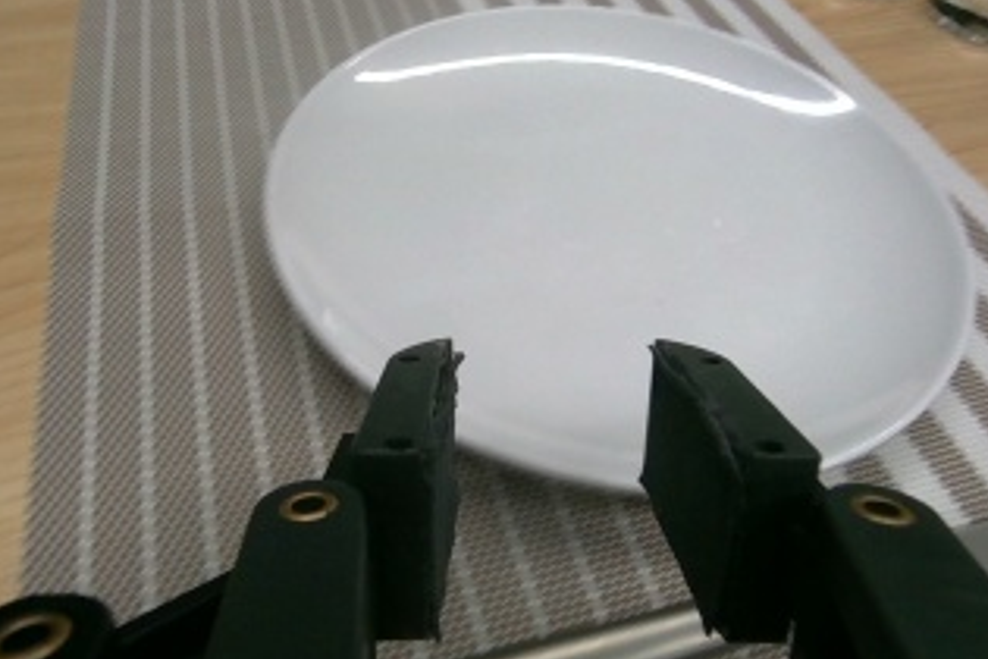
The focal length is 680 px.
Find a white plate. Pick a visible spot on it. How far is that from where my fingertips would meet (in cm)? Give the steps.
Where the fingertips would meet: pixel (546, 405), depth ≈ 11.4 cm
White plate: pixel (575, 183), depth ≈ 22.0 cm
Ahead = object depth - fingertip depth = 22.0 - 11.4 = 10.6 cm
Right of the fingertips ≈ 1.8 cm
Down from the fingertips ≈ -6.4 cm
Total distance = √(ahead² + right² + down²) = √(10.6² + 1.8² + (-6.4)²) = 12.5 cm
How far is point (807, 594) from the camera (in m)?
0.07
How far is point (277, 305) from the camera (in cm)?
18.7
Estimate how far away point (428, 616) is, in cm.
7.7
